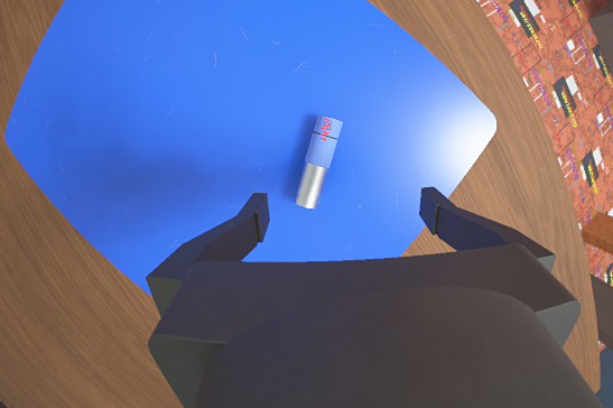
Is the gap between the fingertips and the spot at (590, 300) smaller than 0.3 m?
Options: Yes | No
No
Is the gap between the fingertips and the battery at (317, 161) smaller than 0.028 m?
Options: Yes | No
No
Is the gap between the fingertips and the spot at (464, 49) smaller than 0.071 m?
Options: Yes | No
No
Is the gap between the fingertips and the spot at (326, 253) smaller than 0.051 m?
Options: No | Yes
No
